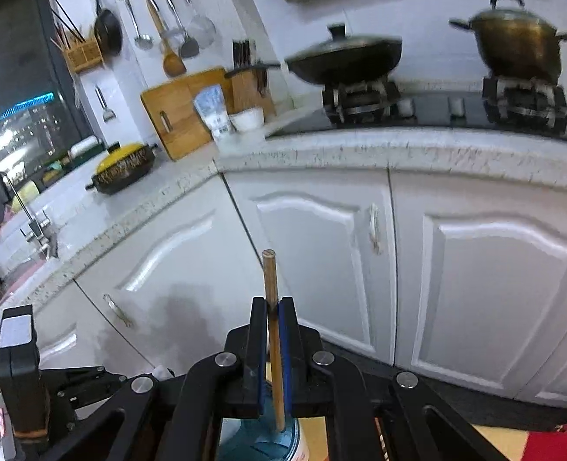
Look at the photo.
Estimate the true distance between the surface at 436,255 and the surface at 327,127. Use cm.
33.2

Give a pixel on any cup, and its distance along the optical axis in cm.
259,456, 21.1 centimetres

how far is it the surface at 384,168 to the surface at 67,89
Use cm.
127.4

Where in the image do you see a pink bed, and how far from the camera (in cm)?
can't see any pink bed

